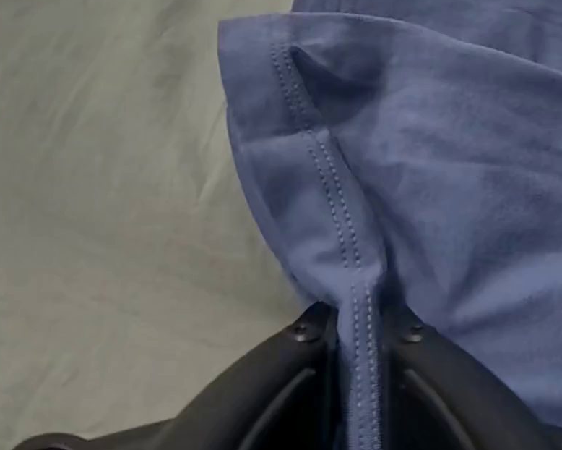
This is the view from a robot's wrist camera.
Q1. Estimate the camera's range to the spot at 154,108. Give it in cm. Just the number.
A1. 11.2

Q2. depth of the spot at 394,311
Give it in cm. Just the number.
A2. 11.8

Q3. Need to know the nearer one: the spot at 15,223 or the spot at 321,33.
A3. spot at 15,223

